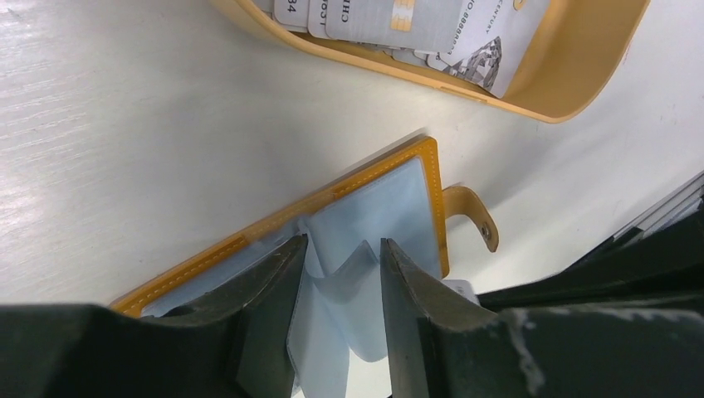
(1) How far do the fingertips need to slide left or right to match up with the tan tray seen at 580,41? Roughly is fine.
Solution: With respect to the gripper tips, the lateral displacement of the tan tray seen at 580,41 is 114 mm to the right.
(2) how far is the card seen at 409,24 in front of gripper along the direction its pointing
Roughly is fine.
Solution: The fingertips would draw even with the card seen at 409,24 after a forward move of 44 mm.
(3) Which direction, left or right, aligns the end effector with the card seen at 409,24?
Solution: In the photo, the card seen at 409,24 is found to the right of the gripper.
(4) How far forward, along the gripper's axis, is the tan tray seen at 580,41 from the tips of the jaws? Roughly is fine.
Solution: Looking down the gripper's axis, the fingertips are behind the tan tray seen at 580,41 by 93 mm.
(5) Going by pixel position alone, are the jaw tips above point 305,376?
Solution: Yes.
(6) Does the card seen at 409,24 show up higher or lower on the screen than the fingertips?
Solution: In the picture, the card seen at 409,24 appears higher than the fingertips.
